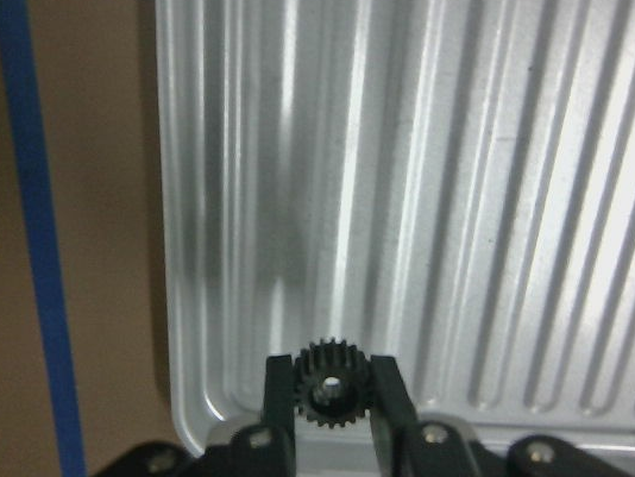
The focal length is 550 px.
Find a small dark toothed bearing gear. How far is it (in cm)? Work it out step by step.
Position in the image: (333, 393)
Opposite edges: (329, 342), (336, 424)
Apparent size = sqrt((336 - 329)^2 + (424 - 342)^2) = 82 px
Physical size ≈ 2.2 cm
Distance = focal length * physical size / apparent size = 550 * 2.2 / 82 = 14.8 cm
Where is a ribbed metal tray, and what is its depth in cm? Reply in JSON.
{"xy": [415, 102], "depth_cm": 16.5}
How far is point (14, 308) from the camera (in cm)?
19.2
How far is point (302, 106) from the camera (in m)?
0.165
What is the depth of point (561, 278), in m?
0.185
